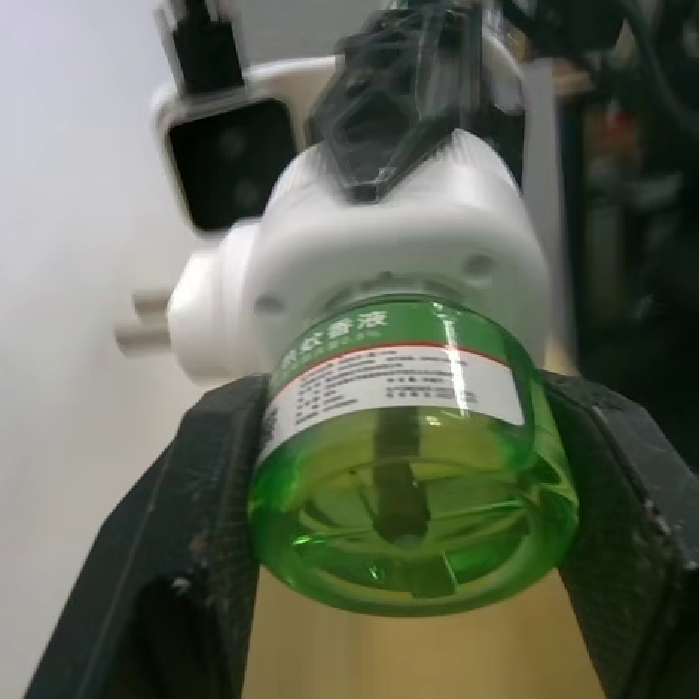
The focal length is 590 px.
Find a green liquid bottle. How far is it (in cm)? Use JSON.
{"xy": [406, 457], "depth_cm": 6.4}
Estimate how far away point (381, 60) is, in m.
0.116
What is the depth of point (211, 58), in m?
0.172
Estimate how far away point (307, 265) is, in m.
0.092
